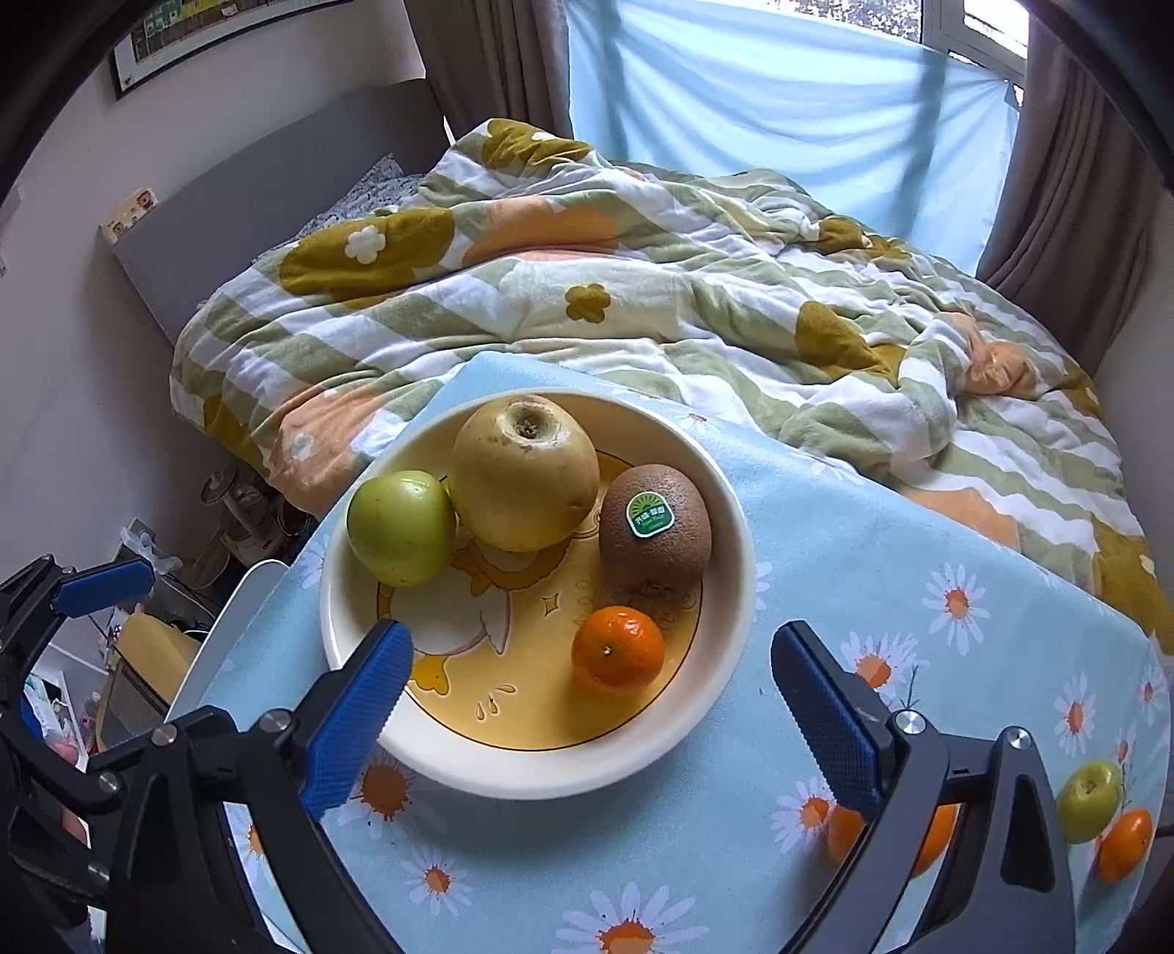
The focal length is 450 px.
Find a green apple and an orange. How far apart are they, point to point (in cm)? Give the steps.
Green apple: at (401, 518), depth ≈ 18.5 cm
Orange: at (617, 650), depth ≈ 16.3 cm
Offset in the image plane ≈ 10.4 cm
Depth offset = 18.5 - 16.3 = 2.2 cm
Total distance = sqrt(offset in the image plane^2 + depth offset^2) = sqrt(10.4^2 + 2.2^2) = 10.6 cm
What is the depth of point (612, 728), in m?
0.17
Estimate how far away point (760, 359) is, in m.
0.56
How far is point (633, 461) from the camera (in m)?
0.24
